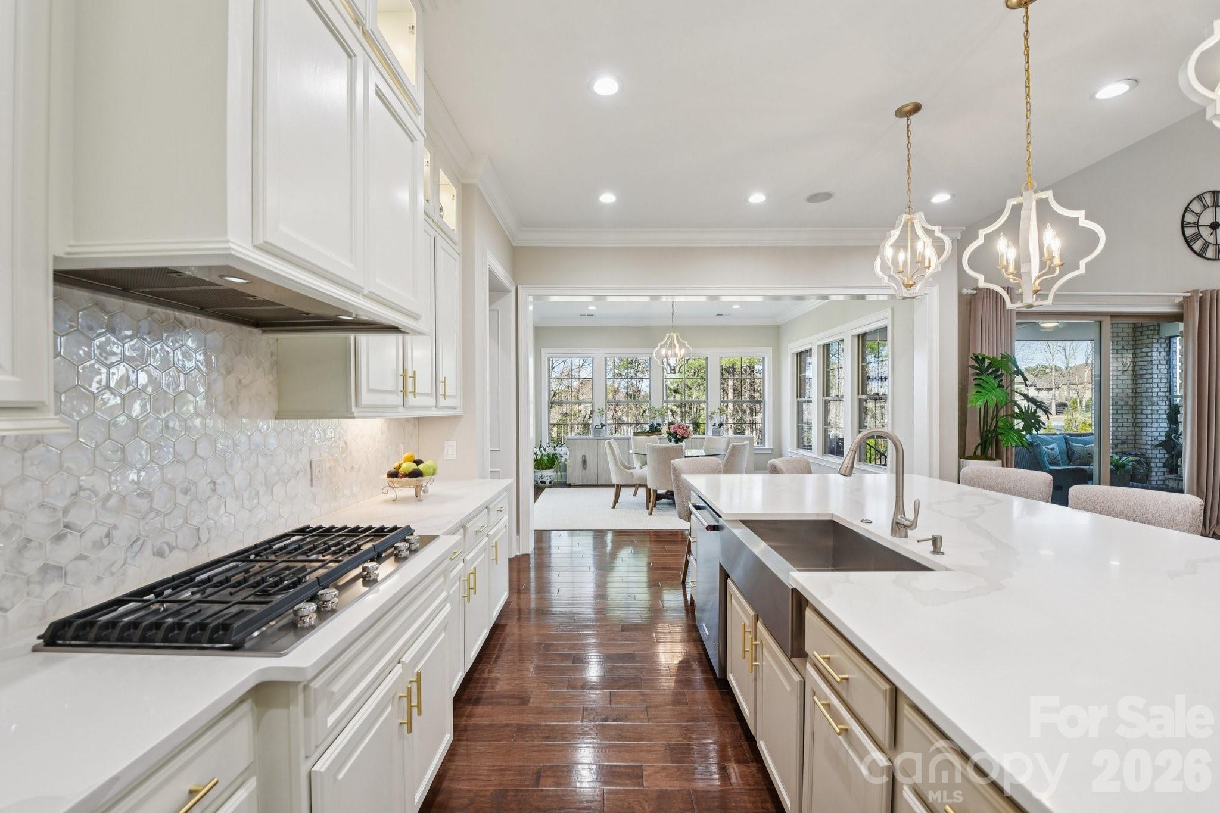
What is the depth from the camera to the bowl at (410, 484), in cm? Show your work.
Edge pixels: (382, 489), (429, 488)
True span across the view: about 24.2 cm
Span in pixels = sqrt((429 - 382)^2 + (489 - 488)^2) = 47 px
Focal length: about 510 px
Distance from the camera = focal length * true span / span in pixels = 510 * 24.2 / 47 = 262.6 cm
